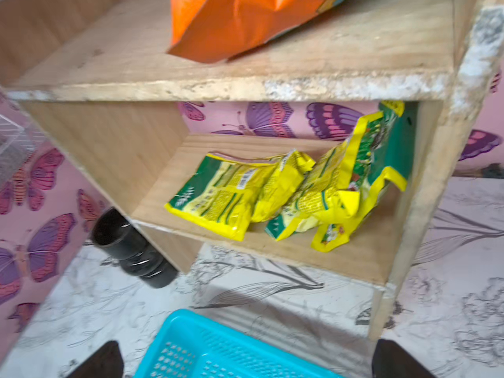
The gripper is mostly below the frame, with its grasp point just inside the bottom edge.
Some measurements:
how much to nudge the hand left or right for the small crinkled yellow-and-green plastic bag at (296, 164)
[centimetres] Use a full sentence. The horizontal offset in the image from the tool tip to the small crinkled yellow-and-green plastic bag at (296, 164) is 5.2 cm to the right.
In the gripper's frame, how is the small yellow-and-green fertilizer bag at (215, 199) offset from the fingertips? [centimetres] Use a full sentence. Measured from the fingertips in gripper coordinates, the small yellow-and-green fertilizer bag at (215, 199) lies 5.0 cm to the left, 6.7 cm down and 26.8 cm forward.
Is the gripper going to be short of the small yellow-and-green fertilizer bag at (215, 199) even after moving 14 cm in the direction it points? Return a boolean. true
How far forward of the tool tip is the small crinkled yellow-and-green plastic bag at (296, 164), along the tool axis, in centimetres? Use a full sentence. The fingertips would draw even with the small crinkled yellow-and-green plastic bag at (296, 164) after a forward move of 23.2 cm.
